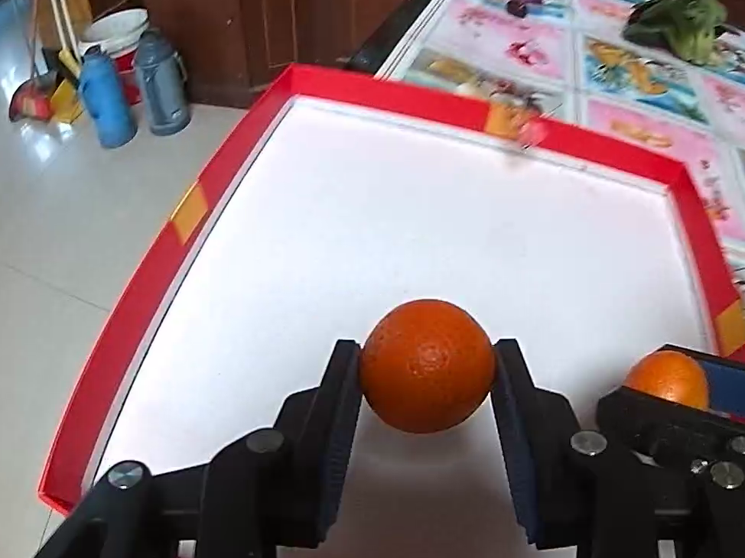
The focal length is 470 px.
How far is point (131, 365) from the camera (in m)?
0.154
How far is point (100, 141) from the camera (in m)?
1.357
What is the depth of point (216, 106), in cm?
156.3
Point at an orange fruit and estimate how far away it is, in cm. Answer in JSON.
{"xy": [426, 361], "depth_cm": 10.3}
